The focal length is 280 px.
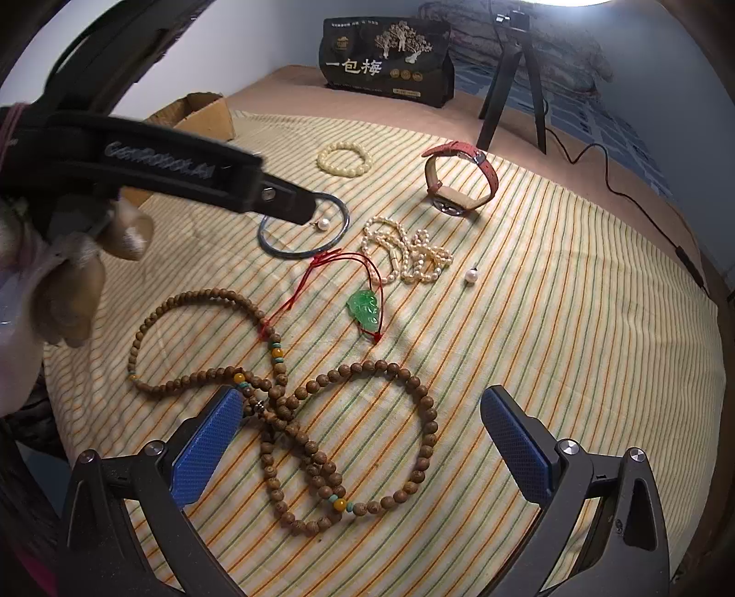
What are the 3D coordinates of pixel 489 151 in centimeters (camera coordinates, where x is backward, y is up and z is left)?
(-27.7, 18.4, -15.3)

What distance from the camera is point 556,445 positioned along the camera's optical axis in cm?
6.2

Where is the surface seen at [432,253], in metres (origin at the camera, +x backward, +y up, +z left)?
(-0.177, 0.033, -0.045)

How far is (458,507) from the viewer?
0.11 meters

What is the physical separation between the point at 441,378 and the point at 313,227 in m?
0.14

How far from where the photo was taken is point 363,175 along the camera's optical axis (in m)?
0.24

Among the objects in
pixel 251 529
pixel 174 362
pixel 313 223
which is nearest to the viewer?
pixel 251 529

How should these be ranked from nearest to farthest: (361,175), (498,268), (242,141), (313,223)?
(498,268)
(313,223)
(361,175)
(242,141)

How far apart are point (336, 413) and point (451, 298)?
3.72 inches

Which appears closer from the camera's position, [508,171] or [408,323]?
[408,323]

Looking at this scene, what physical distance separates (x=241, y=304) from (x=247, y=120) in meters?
0.34

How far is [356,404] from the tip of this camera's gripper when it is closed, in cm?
1.7

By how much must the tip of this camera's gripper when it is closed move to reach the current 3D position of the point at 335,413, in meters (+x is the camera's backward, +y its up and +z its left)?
(-0.006, -0.018, 0.014)

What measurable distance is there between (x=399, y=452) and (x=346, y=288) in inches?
3.91

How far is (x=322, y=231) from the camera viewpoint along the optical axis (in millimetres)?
200

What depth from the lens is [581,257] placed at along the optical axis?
181 mm

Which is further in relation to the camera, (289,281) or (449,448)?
(289,281)

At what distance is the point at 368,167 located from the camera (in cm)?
24.0

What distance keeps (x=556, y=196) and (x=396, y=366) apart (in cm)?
24.5

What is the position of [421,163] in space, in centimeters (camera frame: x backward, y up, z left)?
(-24.5, 13.7, -5.7)

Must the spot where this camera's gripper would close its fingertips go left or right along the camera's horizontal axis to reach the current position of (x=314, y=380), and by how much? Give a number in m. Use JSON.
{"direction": "left", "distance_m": 0.026}

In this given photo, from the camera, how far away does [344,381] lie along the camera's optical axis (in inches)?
5.67

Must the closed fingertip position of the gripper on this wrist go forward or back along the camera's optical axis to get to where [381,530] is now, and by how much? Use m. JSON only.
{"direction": "back", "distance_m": 0.026}

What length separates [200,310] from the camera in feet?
0.56

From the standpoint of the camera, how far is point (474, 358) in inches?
5.77

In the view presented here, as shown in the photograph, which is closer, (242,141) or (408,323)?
(408,323)
